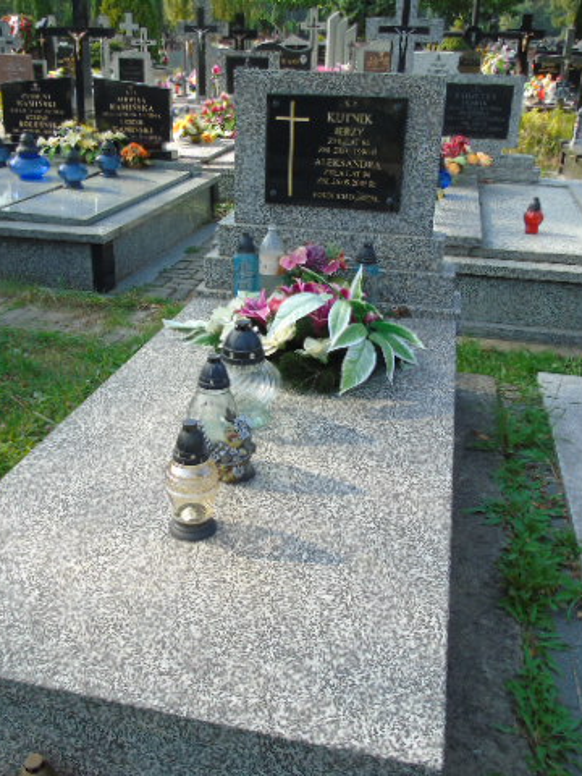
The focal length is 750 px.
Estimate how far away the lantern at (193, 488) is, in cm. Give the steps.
Edge pixels: (193, 420), (193, 542)
Physical size ≈ 24.5 cm
Size in pixels = 542 - 420 = 122 px
Distance = focal length * physical size / size in pixels = 750 * 24.5 / 122 = 150.6 cm
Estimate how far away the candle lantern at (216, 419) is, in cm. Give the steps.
Edge pixels: (203, 365), (249, 480)
Physical size ≈ 28.6 cm
Size in pixels = sqrt((249 - 203)^2 + (480 - 365)^2) = 124 px
Distance = focal length * physical size / size in pixels = 750 * 28.6 / 124 = 173.0 cm
